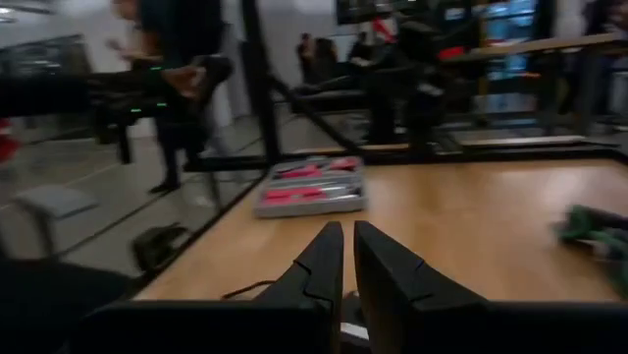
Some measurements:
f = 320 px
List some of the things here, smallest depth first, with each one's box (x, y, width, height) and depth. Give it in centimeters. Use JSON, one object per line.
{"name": "red tool", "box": [264, 187, 63, 18], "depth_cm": 57.6}
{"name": "gray tool tray", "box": [254, 157, 114, 61], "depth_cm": 60.9}
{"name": "dark green cloth", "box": [0, 260, 133, 93], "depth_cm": 66.3}
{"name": "red tool", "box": [280, 164, 42, 15], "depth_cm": 69.6}
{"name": "red tool", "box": [329, 157, 29, 15], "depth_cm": 70.6}
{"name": "gray chair", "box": [13, 185, 85, 73], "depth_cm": 76.2}

